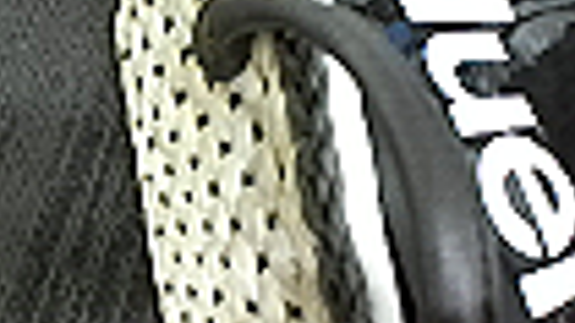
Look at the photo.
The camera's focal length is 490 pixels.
Q1. Tell me the distance from the camera to the spot at pixel (462, 276). Report lengths in millimetres. No need to be exact.
A1. 85

Q2. whats closer to the camera the spot at pixel (336, 298) or the spot at pixel (462, 243)
A2. spot at pixel (462, 243)

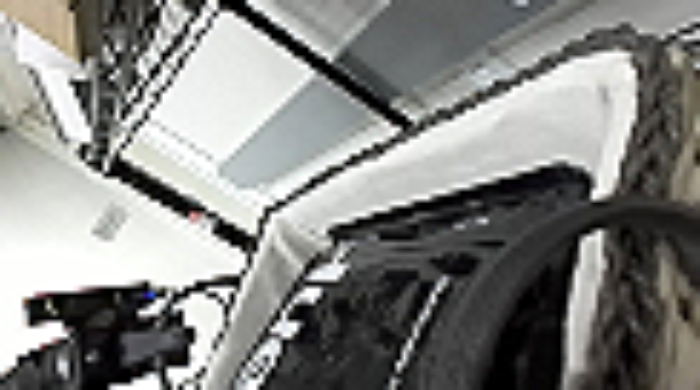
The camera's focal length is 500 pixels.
Q3. Tell me the distance from the camera to the spot at pixel (163, 238). Report lengths in millimetres. No need to be exact.
A3. 2835

Q4. whats closer to the camera the spot at pixel (295, 215) or the spot at pixel (88, 232)
A4. spot at pixel (295, 215)

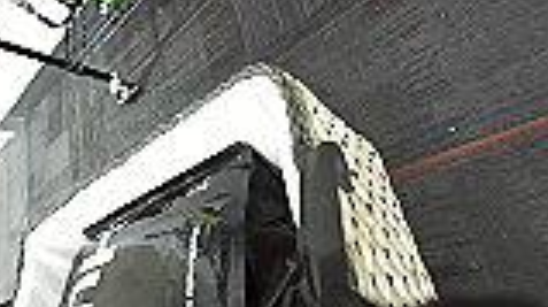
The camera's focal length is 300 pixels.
Q5. Tell me the distance from the camera to the spot at pixel (411, 163). Report lengths in millimetres. No need to be exact.
A5. 503

Q6. whats closer to the camera the spot at pixel (463, 136) or the spot at pixel (105, 60)
A6. spot at pixel (463, 136)

